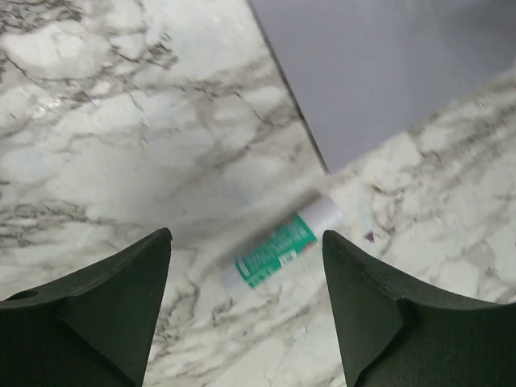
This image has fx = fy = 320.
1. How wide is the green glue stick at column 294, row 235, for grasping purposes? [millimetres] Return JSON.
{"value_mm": 20}
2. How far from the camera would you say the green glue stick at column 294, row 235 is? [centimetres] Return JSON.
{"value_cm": 18.3}
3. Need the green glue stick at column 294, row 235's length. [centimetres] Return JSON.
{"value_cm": 8.3}
